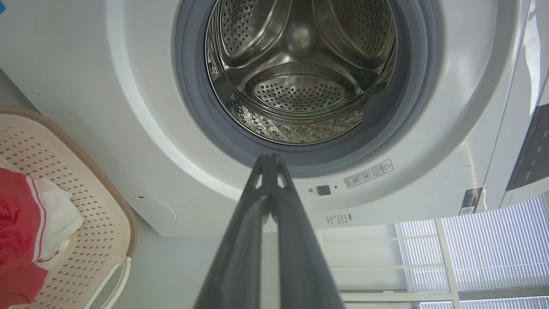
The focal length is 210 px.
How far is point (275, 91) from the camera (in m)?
0.707
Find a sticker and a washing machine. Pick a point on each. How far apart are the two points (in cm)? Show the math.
Sticker: pixel (382, 168), depth ≈ 35.0 cm
Washing machine: pixel (300, 78), depth ≈ 67.3 cm
Difference in the image plane ≈ 27.4 cm
Depth difference = 67.3 - 35.0 = 32.3 cm
Straight-line distance = √(difference in the image plane² + depth difference²) = √(27.4² + 32.3²) = 42.4 cm
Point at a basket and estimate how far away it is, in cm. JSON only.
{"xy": [40, 153], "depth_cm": 31.6}
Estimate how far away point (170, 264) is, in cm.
60.5
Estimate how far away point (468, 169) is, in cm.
30.8
